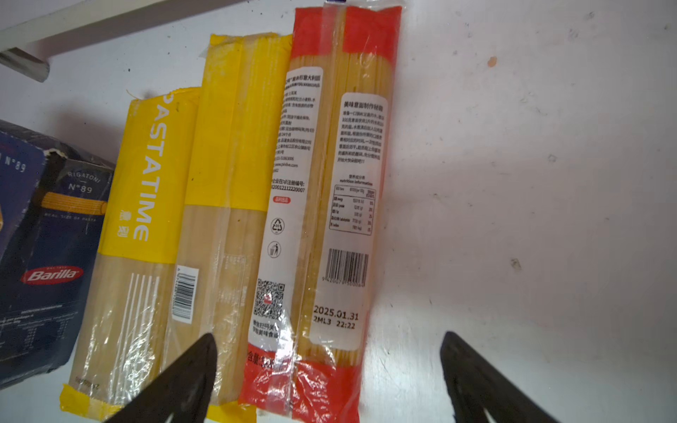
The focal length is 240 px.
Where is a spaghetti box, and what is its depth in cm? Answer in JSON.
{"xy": [55, 181], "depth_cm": 18.7}
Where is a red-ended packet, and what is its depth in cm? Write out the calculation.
Pixel: (316, 268)
Endpoints: (269, 206), (377, 217)
Apparent span = sqrt((377 - 269)**2 + (217 - 206)**2) = 109 px
Actual span ~ 7.6 cm
Distance = focal length * actual span / apparent span = 240 * 7.6 / 109 = 16.7 cm
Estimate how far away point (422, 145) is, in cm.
17.7
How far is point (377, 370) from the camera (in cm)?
16.8
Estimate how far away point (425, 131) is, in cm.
17.7
